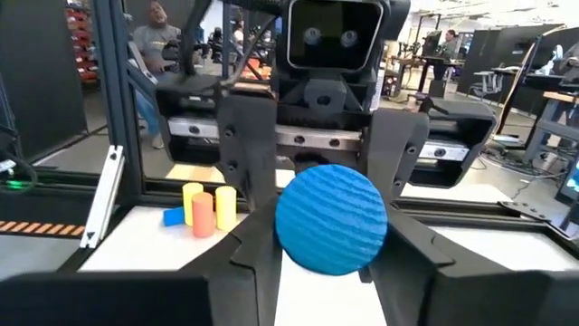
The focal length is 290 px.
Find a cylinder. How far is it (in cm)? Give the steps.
Location: (202, 204)
Opposite edges: (201, 193), (204, 236)
Span in the image = sqrt((204 - 201)^2 + (236 - 193)^2) = 43 px
Real span: about 6.3 cm
Depth = focal length * real span / span in the image = 290 * 6.3 / 43 = 42.5 cm
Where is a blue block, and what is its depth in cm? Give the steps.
Location: (330, 209)
Opposite edges: (275, 220), (386, 220)
Span in the image = 386 - 275 = 111 px
Real span: about 3.0 cm
Depth = focal length * real span / span in the image = 290 * 3.0 / 111 = 7.8 cm
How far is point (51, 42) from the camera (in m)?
2.400
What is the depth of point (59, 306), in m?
0.036
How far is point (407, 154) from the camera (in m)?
0.153
